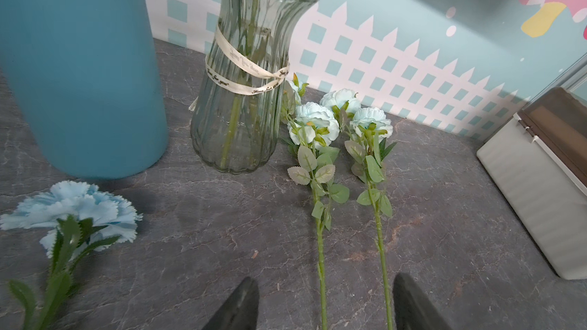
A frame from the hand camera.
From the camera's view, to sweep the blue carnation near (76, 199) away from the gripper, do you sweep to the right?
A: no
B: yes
A
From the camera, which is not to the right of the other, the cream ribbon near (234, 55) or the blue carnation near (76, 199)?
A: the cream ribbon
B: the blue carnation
B
